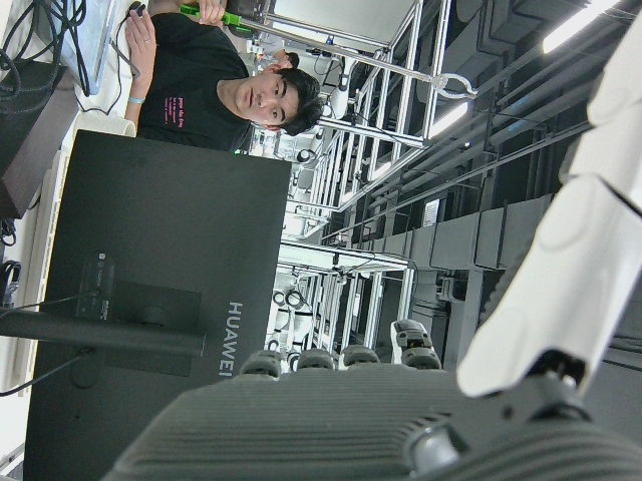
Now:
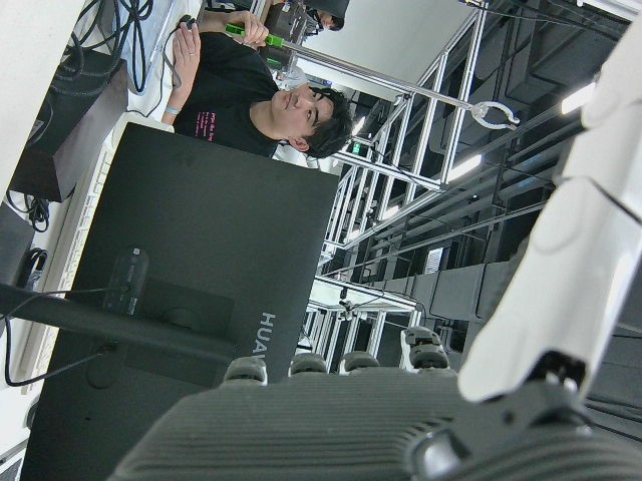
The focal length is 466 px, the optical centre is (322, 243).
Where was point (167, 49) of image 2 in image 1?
[119, 39]
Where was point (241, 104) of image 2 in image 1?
[207, 85]
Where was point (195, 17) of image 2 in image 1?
[145, 3]
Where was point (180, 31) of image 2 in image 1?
[130, 19]
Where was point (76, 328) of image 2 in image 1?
[52, 339]
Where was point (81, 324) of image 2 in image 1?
[56, 335]
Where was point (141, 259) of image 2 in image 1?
[108, 263]
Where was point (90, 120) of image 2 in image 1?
[38, 134]
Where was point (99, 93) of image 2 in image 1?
[43, 107]
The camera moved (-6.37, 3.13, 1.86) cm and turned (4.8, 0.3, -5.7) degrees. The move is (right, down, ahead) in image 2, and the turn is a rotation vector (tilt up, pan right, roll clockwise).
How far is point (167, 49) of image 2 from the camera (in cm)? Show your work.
In image 1: (119, 39)
Lens distortion: small
Without the rotation = (119, 39) rotated by (-4.8, -0.3, 5.7) degrees = (142, 65)
Disparity in x = 142 − 167 = -25 px
Pixels from centre = 142 − 322 = -180 px
Depth = (focal length × move right − pixels from centre × move ahead) ÷ disparity = (466 × (-6.37) − (-180) × 1.86) ÷ (-25) = (-2968.42 − (-334.8)) ÷ (-25) = -2633.62 ÷ (-25) = 105.3 cm
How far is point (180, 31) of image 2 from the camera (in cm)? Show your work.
In image 1: (130, 19)
Lens distortion: small
Without the rotation = (130, 19) rotated by (-4.8, -0.3, 5.7) degrees = (155, 48)
Disparity in x = 155 − 180 = -25 px
Pixels from centre = 155 − 322 = -167 px
Depth = (focal length × move right − pixels from centre × move ahead) ÷ disparity = (466 × (-6.37) − (-167) × 1.86) ÷ (-25) = (-2968.42 − (-310.62)) ÷ (-25) = -2657.8 ÷ (-25) = 106.3 cm
